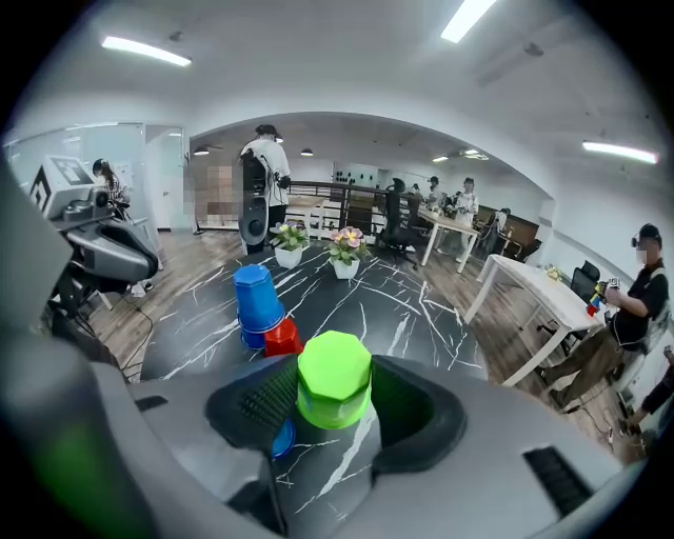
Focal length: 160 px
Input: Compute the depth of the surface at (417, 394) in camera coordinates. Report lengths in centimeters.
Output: That's 6.1 centimeters.
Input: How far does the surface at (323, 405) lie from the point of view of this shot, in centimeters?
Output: 9.8 centimeters or so.
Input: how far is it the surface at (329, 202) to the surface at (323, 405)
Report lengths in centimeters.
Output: It comes to 319.6 centimeters.
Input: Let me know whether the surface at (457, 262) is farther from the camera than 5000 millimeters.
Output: nope
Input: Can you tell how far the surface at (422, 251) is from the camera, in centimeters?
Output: Maybe 282.1 centimeters.
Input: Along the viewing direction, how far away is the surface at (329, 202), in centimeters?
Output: It's 290.5 centimeters away.
